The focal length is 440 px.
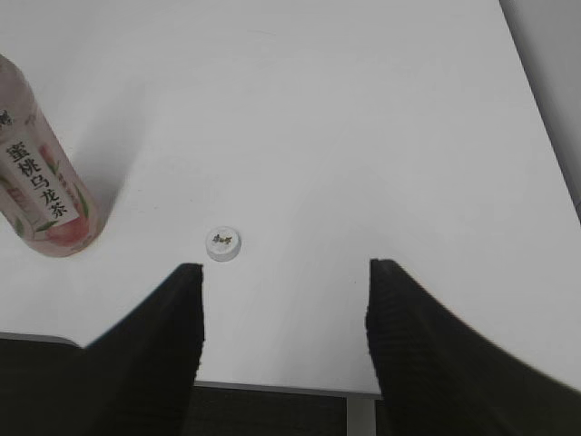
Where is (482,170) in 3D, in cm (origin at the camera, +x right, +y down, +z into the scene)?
(19.3, -3.2, 45.5)

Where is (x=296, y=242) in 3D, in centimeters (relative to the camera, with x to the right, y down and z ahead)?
(0.3, 3.7, 39.7)

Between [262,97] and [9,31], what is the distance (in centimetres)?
34.6

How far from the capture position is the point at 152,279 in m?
0.372

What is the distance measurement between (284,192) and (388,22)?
32.6cm

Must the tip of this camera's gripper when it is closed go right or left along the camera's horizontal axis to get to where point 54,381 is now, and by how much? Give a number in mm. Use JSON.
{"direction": "left", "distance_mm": 35}

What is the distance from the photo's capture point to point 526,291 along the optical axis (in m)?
0.376

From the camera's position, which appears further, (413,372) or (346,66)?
(346,66)

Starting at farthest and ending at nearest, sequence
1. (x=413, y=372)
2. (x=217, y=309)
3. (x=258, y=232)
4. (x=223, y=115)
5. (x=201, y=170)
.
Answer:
(x=223, y=115) → (x=201, y=170) → (x=258, y=232) → (x=217, y=309) → (x=413, y=372)

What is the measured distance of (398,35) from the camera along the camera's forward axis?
0.593 metres

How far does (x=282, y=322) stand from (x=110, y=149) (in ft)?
0.841

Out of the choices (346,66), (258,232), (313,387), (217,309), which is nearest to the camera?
(313,387)

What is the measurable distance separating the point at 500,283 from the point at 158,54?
0.460 meters

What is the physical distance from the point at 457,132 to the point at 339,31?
0.218 meters

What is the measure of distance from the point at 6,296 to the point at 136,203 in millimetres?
126

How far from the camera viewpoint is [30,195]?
0.987ft

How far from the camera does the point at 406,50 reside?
57.4 centimetres

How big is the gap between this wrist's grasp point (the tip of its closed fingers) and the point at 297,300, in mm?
250

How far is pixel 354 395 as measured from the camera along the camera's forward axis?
12.95 inches

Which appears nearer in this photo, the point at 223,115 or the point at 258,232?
the point at 258,232

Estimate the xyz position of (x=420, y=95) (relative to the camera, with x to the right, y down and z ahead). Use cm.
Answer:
(14.9, -12.3, 52.2)

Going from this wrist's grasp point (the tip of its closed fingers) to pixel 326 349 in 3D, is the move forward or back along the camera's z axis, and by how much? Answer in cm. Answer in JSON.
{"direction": "forward", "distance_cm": 22.1}

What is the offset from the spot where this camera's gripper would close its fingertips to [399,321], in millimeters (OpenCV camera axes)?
(23, -1, -29)

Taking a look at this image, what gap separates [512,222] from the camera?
41.8cm

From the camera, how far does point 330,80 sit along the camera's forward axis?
534mm

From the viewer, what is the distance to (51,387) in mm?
67

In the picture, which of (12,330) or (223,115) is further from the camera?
(223,115)
